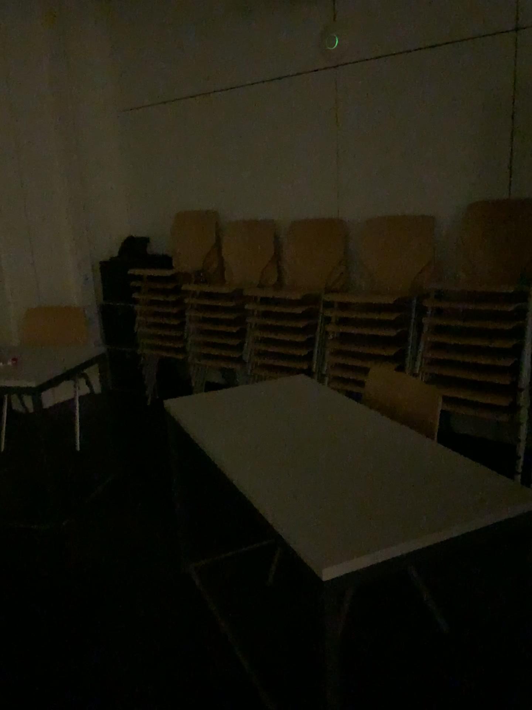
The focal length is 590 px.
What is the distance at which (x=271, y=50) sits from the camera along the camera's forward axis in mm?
3672

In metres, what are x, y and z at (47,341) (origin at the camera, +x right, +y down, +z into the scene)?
(-1.30, -0.04, 3.55)

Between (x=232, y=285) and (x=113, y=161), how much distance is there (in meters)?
1.65

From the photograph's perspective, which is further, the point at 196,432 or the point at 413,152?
the point at 413,152

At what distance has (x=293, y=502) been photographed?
1.43 meters

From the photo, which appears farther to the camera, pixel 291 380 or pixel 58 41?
pixel 58 41

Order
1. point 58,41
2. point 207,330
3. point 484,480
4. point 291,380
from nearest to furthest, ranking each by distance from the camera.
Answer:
point 484,480 → point 291,380 → point 207,330 → point 58,41

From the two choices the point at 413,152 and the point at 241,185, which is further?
the point at 241,185

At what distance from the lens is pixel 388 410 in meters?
2.05

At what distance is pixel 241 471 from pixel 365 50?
266 cm

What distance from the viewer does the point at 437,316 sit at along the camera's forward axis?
9.35 ft

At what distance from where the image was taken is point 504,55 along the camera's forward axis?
9.32ft

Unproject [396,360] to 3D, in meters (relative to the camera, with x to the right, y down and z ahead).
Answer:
(0.68, 0.07, 3.05)

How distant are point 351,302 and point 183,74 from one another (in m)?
2.22

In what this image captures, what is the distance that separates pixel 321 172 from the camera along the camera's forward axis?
11.9 feet

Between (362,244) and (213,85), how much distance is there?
61.8 inches

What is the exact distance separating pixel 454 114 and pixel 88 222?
285 cm

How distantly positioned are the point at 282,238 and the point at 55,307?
1581 millimetres

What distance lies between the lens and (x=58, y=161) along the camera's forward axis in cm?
433

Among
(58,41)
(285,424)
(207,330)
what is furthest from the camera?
(58,41)

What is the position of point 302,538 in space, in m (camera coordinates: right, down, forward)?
(0.08, 0.41, 1.26)

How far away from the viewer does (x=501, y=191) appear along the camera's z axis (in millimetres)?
2986

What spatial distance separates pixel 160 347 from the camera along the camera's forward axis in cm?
412
